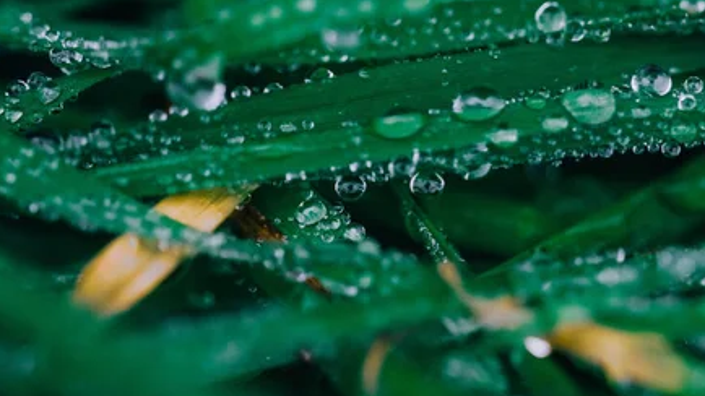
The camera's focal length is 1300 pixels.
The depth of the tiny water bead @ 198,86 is 7.5 cm.
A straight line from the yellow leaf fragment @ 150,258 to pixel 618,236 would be 2.7 cm long.
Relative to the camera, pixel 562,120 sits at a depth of 7.6 cm.
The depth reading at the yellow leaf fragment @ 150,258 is 7.0 cm.
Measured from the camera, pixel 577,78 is 7.9 cm away.
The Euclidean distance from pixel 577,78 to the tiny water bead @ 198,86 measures 2.3 cm.
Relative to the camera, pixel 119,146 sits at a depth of 7.7 cm.
